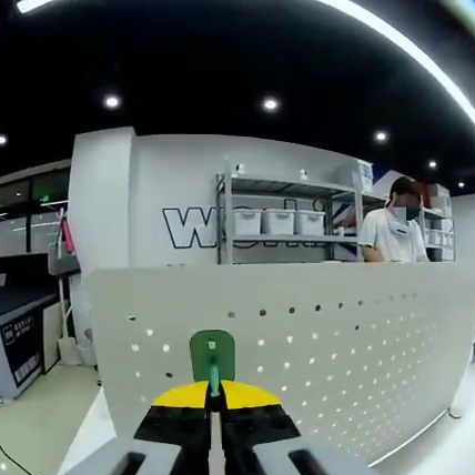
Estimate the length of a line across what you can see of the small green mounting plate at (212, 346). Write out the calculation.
Real size ≈ 2.3 cm
Opposite edges: (191, 355), (234, 355)
Size in pixels = 234 - 191 = 43 px
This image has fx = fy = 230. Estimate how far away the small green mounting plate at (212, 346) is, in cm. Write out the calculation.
Distance = focal length · real size / size in pixels = 230 · 2.3 / 43 = 12.3 cm
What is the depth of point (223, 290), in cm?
17.7
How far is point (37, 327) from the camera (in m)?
1.723
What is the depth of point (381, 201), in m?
2.308
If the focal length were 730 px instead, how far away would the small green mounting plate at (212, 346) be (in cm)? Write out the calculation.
Distance = focal length · real size / size in pixels = 730 · 2.3 / 43 = 39.0 cm
